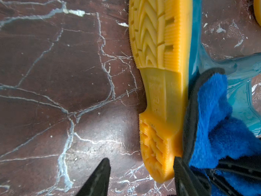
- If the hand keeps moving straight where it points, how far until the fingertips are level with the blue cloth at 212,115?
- About 2.7 cm.
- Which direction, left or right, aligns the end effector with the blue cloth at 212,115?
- right
